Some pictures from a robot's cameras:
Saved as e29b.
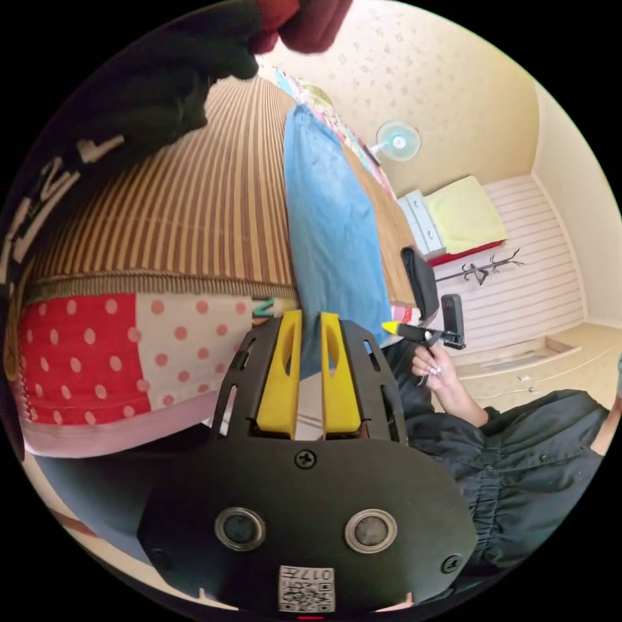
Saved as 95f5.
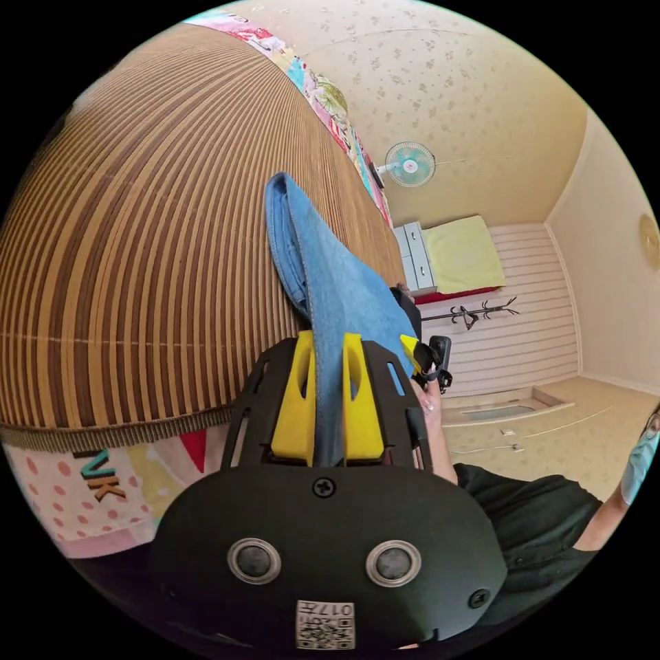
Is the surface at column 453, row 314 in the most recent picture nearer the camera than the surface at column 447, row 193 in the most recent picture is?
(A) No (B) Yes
(A) No
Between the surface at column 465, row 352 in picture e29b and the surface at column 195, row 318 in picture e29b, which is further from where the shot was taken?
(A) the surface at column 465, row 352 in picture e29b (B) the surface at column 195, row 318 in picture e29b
(A) the surface at column 465, row 352 in picture e29b
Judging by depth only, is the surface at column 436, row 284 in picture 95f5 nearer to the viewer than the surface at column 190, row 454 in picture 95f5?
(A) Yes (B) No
(B) No
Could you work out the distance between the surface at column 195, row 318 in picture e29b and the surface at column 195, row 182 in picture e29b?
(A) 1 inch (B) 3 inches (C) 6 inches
(C) 6 inches
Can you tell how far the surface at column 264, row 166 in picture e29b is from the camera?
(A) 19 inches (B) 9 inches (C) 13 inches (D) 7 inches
(B) 9 inches
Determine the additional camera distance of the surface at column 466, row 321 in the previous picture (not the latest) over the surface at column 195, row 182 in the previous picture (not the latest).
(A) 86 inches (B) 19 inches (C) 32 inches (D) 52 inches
(A) 86 inches
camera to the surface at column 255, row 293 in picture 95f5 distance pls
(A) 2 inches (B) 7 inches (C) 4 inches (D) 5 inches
(B) 7 inches
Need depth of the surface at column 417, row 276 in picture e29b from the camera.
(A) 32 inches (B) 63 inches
(A) 32 inches
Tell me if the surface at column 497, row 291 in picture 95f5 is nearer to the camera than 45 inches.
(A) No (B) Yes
(A) No
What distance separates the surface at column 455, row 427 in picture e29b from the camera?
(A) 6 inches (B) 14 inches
(B) 14 inches
